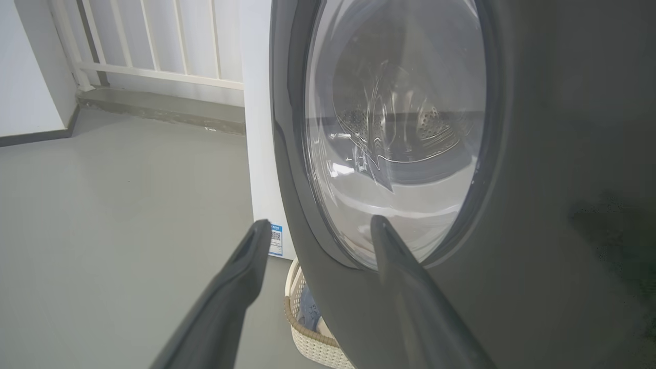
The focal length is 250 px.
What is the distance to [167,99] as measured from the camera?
1.403m

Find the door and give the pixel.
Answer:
(538, 153)

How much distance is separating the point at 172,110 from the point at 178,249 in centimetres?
92.1

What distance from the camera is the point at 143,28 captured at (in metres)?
1.174

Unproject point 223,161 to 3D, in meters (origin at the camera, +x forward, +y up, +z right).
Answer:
(1.055, 0.075, -0.428)

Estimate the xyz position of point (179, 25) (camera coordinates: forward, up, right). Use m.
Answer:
(1.151, 0.717, -0.679)

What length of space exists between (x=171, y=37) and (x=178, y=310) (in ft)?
4.058

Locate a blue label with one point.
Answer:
[275, 238]

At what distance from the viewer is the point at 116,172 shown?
911 mm

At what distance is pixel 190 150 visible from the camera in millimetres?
1096

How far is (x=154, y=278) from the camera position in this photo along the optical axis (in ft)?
1.918

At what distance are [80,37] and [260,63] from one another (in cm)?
150.4

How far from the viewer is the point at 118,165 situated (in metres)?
0.945

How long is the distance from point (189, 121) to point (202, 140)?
199mm

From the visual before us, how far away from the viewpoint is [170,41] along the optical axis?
1.198 meters

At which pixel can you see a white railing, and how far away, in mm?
(154, 51), 1220 mm

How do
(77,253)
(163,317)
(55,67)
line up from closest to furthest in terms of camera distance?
(163,317)
(77,253)
(55,67)

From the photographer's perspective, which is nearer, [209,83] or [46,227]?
[46,227]

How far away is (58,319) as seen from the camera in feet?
1.574

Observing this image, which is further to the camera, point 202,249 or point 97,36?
point 97,36
